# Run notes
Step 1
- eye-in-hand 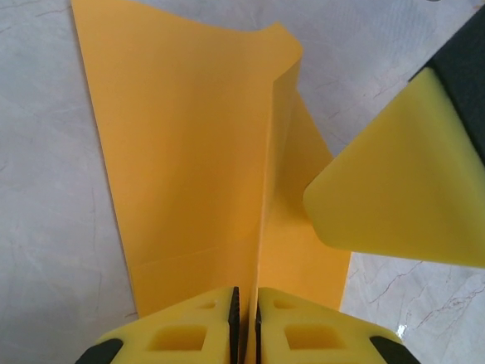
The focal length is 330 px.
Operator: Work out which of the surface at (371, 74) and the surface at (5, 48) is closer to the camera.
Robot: the surface at (5, 48)
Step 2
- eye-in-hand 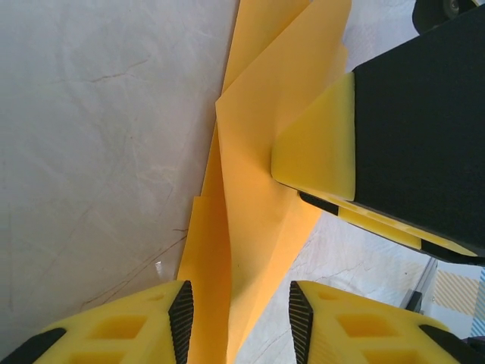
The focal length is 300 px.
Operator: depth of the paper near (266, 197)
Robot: around 12.6cm
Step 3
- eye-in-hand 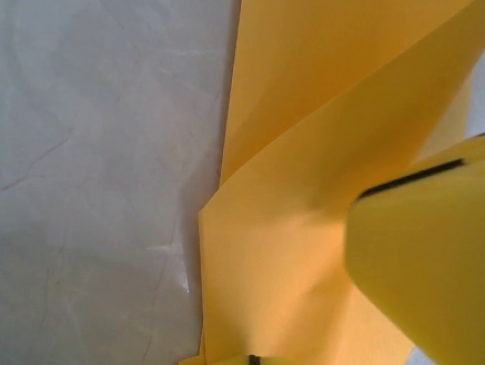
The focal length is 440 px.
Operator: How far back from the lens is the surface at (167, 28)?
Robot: around 7.2cm
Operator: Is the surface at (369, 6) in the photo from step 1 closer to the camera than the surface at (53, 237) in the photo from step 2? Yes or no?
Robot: no
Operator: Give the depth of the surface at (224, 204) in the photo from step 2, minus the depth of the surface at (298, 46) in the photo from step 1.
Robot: -6.6cm
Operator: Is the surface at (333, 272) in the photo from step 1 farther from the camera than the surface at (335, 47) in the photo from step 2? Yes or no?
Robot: no
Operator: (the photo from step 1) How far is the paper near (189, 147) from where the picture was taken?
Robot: around 11.5cm
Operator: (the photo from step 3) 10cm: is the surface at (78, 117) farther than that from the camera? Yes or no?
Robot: no
